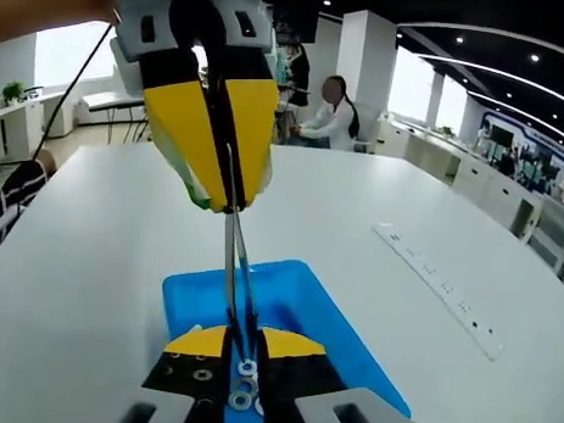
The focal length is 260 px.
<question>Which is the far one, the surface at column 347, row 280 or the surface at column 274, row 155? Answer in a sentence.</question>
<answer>Between the surface at column 347, row 280 and the surface at column 274, row 155, the one lying at greater depth is the surface at column 274, row 155.</answer>
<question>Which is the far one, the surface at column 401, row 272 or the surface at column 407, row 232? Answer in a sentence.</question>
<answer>Between the surface at column 401, row 272 and the surface at column 407, row 232, the one lying at greater depth is the surface at column 407, row 232.</answer>
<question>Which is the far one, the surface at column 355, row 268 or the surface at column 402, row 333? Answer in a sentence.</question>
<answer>Between the surface at column 355, row 268 and the surface at column 402, row 333, the one lying at greater depth is the surface at column 355, row 268.</answer>
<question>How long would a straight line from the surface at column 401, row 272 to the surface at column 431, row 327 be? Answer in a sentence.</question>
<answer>The surface at column 401, row 272 and the surface at column 431, row 327 sit about 3.8 in from each other.</answer>
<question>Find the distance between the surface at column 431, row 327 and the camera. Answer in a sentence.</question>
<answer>Measured from the camera, the surface at column 431, row 327 is 9.5 in away.</answer>
